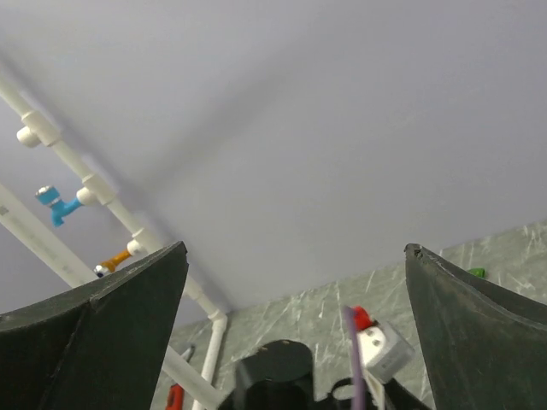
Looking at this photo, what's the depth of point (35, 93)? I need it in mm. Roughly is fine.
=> 755
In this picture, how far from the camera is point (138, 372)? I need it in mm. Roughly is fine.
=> 112
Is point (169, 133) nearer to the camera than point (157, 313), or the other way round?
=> point (157, 313)
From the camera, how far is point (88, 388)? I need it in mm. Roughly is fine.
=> 89
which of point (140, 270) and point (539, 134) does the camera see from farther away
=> point (539, 134)
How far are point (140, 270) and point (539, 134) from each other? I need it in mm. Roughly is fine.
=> 676
